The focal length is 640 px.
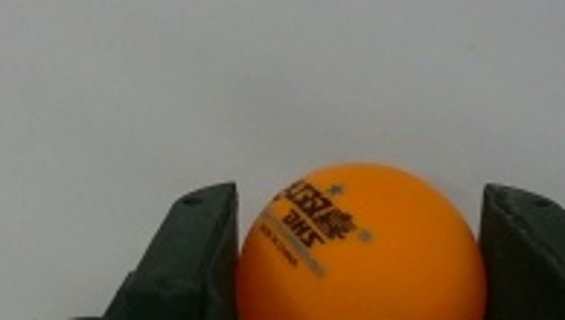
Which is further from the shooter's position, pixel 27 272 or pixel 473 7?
pixel 473 7

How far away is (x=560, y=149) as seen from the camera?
135 mm

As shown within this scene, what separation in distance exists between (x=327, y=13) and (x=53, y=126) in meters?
0.069

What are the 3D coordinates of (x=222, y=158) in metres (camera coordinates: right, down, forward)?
(-0.013, 0.000, 0.136)

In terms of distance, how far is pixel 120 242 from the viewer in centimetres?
12.7

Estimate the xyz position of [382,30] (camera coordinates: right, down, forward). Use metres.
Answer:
(0.024, -0.031, 0.153)

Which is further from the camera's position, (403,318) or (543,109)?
(543,109)

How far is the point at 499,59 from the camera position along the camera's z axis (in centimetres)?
14.8

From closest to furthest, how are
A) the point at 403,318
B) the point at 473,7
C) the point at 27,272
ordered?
the point at 403,318 < the point at 27,272 < the point at 473,7

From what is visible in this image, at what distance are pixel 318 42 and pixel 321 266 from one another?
0.089 meters

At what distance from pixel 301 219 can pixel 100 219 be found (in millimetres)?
68

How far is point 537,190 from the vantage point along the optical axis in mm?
131

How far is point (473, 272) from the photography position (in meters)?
0.077

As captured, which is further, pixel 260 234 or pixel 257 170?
pixel 257 170

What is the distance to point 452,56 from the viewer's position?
5.84 inches

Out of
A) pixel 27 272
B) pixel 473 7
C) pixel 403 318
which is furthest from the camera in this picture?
pixel 473 7

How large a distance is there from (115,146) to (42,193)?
0.018 metres

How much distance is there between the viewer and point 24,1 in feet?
0.522

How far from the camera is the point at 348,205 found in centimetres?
7.4

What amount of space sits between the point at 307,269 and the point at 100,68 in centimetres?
9.5

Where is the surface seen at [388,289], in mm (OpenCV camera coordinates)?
(12, 15, 70)

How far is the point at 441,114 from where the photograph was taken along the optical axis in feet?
0.461
